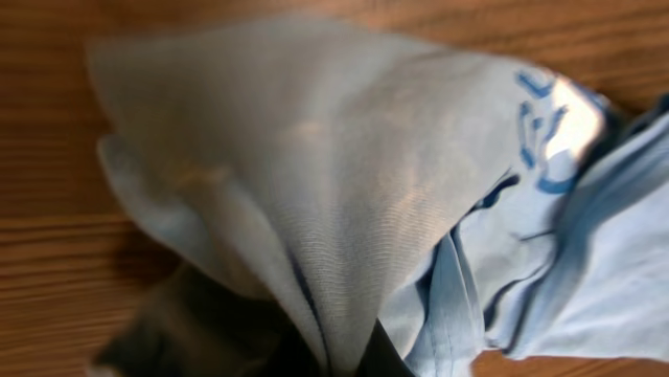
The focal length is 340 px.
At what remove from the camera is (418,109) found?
160 millimetres

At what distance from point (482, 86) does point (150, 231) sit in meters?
0.173

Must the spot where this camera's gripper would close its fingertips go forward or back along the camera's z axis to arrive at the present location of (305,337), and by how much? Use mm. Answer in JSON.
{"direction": "back", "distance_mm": 28}

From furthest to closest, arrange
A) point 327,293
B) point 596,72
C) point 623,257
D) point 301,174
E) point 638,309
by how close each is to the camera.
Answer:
1. point 638,309
2. point 623,257
3. point 596,72
4. point 301,174
5. point 327,293

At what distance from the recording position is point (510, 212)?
7.71 inches

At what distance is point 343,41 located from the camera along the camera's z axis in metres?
0.150

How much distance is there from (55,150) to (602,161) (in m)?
0.281

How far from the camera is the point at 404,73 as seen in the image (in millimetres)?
160

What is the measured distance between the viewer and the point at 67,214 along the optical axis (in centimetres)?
14.4

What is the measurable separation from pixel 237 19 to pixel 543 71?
15.5 centimetres

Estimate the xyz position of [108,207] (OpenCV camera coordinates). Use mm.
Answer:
(-100, 8, 148)

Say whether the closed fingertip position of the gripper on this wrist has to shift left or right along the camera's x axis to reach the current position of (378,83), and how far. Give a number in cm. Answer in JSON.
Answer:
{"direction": "right", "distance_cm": 2.1}

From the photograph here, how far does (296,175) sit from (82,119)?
89 millimetres

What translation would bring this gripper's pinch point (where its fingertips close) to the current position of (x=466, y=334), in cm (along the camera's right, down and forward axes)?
(8.3, 5.6, 11.5)

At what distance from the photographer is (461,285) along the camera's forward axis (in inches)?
7.79

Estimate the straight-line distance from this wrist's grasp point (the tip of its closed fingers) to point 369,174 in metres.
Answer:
0.070

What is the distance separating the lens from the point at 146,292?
0.165 meters

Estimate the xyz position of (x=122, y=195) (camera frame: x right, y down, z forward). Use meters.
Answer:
(-0.093, 0.003, 0.147)

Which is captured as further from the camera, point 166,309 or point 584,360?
point 584,360

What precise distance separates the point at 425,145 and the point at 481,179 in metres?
0.041

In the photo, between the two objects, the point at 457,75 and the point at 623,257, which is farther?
the point at 623,257

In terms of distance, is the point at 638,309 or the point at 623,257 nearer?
the point at 623,257

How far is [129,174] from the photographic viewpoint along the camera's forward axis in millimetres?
146

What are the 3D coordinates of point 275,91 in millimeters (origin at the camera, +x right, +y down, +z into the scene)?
(-26, -42, 145)

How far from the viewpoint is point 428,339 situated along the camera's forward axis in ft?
0.673

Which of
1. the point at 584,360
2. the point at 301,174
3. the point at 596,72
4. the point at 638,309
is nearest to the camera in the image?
the point at 301,174

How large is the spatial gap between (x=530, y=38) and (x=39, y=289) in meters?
0.267
